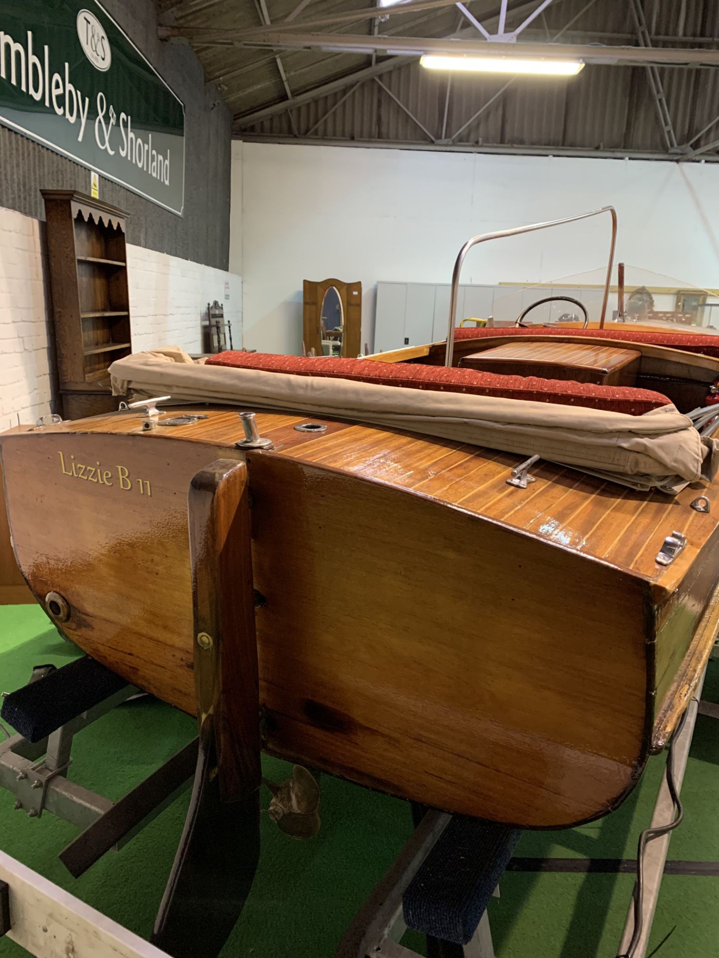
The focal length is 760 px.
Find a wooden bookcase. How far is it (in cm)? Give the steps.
Position in the image: (86, 297)
Edges: (81, 193), (92, 414)
Apparent span = √((92 − 81)² + (414 − 193)²) = 221 px
Physical span ≈ 142.3 cm
Distance from the camera = focal length × physical span ÷ apparent span = 760 × 142.3 ÷ 221 = 489.4 cm
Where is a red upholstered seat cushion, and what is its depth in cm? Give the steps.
Position in the image: (452, 380)
Edges: (210, 358), (666, 403)
Apparent span = √((666 − 210)² + (403 − 358)²) = 458 px
Physical span ≈ 130.1 cm
Distance from the camera = focal length × physical span ÷ apparent span = 760 × 130.1 ÷ 458 = 215.9 cm
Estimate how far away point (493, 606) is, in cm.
169.3
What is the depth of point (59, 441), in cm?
206.5
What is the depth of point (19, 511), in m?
2.209
